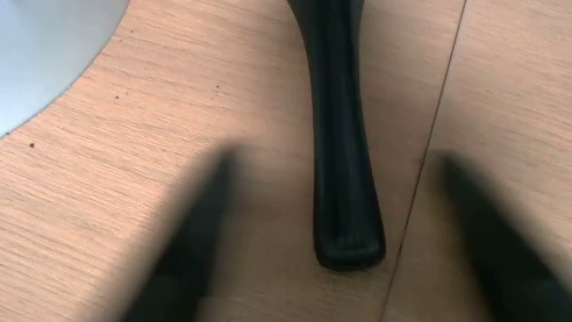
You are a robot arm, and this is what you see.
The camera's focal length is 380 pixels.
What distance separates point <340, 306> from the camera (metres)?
About 0.117 m
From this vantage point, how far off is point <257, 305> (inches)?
About 4.7 in
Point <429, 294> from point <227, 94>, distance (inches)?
About 4.0 in
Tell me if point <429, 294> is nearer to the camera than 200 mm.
Yep
